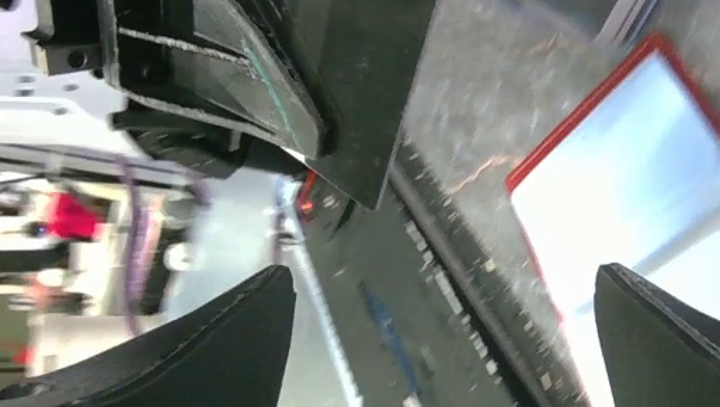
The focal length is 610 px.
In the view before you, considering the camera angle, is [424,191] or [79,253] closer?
[424,191]

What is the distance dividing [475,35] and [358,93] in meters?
0.20

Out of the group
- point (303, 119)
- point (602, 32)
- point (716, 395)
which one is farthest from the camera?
point (602, 32)

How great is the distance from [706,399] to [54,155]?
2.617ft

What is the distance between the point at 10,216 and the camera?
4.395 feet

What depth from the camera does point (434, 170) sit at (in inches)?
14.77

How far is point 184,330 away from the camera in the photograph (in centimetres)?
10.4

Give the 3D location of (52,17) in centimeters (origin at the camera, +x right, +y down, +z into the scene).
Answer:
(-10.0, -6.1, 21.5)

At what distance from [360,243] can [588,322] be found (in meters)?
0.22

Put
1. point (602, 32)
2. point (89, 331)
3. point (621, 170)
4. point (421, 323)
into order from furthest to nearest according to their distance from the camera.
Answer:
1. point (89, 331)
2. point (421, 323)
3. point (602, 32)
4. point (621, 170)

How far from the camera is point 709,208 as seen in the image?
0.648ft

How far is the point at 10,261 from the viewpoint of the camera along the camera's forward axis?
53.27 inches

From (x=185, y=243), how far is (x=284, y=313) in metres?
0.80

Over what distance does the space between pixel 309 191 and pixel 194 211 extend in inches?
15.89

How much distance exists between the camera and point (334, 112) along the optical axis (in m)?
0.19

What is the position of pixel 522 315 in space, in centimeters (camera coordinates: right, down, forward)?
(8.0, 5.5, 28.9)

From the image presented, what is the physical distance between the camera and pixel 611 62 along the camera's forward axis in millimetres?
259

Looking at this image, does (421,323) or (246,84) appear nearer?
(246,84)

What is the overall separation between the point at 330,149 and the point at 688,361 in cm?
13.7

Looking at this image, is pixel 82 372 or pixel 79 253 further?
pixel 79 253

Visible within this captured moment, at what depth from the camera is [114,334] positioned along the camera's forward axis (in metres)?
0.94

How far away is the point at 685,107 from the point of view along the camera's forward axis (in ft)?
0.70

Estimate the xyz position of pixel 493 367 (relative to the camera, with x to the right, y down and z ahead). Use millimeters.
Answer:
(67, 82, 298)
